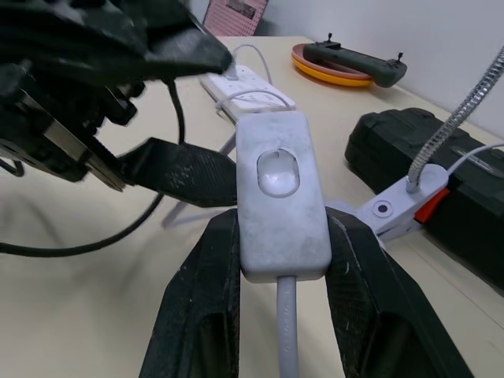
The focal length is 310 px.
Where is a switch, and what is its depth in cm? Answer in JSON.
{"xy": [277, 194], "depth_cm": 8.9}
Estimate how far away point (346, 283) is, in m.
0.071
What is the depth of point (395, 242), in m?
0.303
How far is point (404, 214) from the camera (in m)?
0.276
